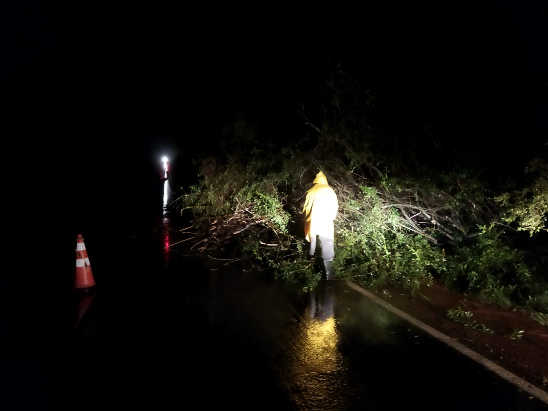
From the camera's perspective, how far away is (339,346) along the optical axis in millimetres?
4859

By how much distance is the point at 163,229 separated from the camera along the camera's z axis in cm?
1272

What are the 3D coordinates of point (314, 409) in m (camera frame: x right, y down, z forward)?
(0.33, 1.64, 3.68)

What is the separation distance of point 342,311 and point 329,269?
1.35 m

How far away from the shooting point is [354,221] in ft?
27.5

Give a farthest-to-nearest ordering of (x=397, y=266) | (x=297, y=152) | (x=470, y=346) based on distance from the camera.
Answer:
(x=297, y=152)
(x=397, y=266)
(x=470, y=346)

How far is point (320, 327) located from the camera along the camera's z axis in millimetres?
5414

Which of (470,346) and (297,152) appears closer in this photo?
(470,346)

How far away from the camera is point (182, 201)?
46.2 feet

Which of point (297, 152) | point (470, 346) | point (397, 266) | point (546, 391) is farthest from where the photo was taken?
point (297, 152)

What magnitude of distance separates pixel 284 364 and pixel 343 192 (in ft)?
15.6

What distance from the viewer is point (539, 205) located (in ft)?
19.5

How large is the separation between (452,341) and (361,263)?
2.86 m

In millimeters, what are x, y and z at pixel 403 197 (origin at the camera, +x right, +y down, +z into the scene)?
(2306, -149, 8211)

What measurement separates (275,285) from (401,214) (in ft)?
9.03

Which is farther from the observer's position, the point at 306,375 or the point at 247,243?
the point at 247,243

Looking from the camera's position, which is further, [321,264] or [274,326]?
[321,264]

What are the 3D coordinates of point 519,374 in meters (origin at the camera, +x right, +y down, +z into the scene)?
(2.26, 1.55, 4.23)

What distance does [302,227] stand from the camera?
31.4ft

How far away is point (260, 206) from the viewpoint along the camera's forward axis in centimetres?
986

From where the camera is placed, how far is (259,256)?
28.4 ft

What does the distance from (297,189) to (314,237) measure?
2.66 m

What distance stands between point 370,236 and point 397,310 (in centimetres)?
231
